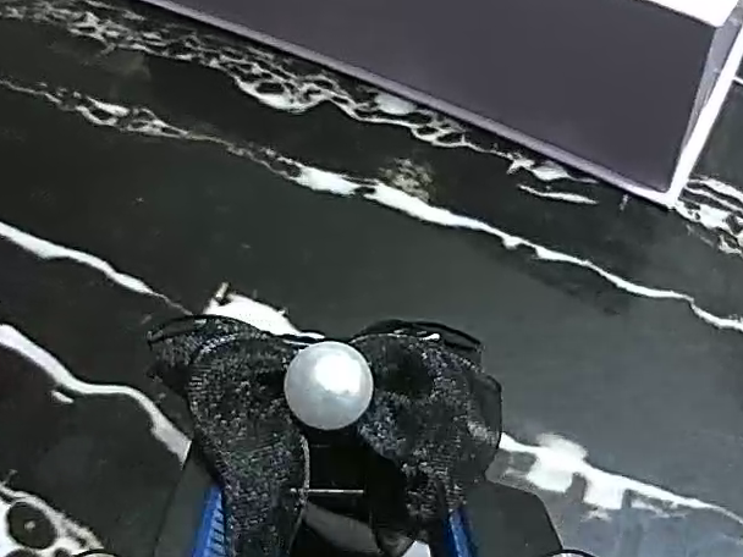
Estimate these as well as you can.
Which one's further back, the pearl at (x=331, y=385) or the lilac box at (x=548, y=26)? The lilac box.
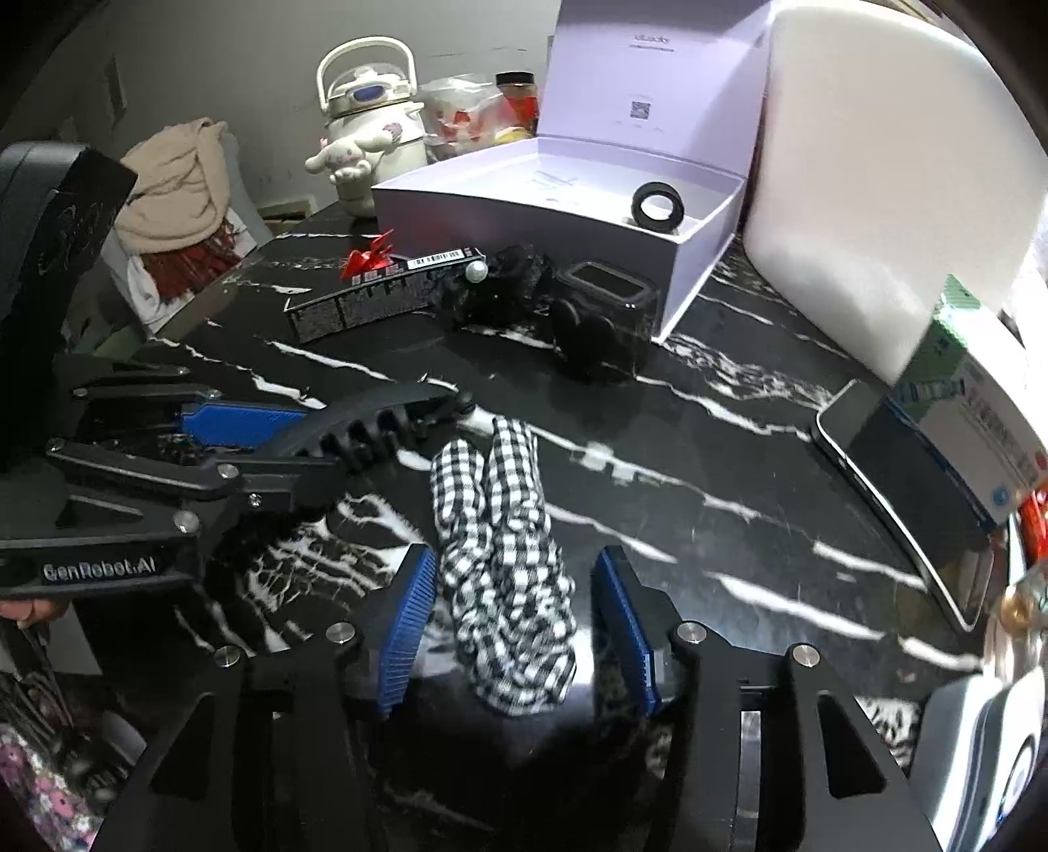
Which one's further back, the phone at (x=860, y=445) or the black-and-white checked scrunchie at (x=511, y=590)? The phone.
